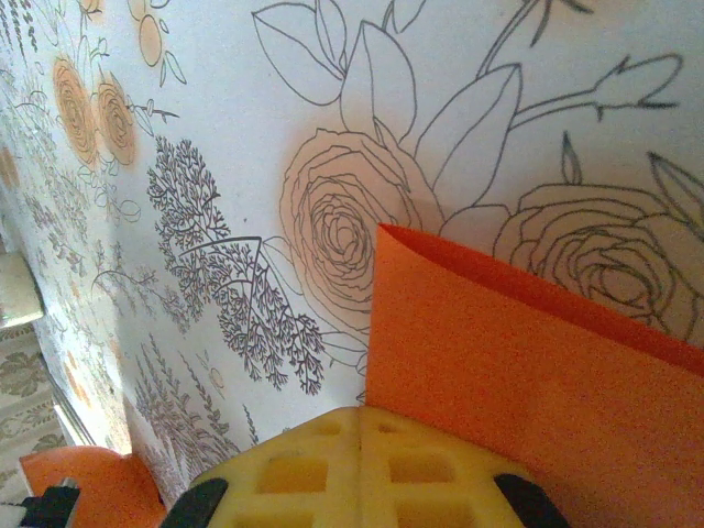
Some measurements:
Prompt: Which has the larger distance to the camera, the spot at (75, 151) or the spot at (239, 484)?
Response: spot at (75, 151)

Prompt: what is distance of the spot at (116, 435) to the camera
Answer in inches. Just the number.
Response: 12.8

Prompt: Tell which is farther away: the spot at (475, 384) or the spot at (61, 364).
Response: spot at (61, 364)

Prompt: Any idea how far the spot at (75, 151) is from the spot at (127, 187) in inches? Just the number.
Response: 2.0

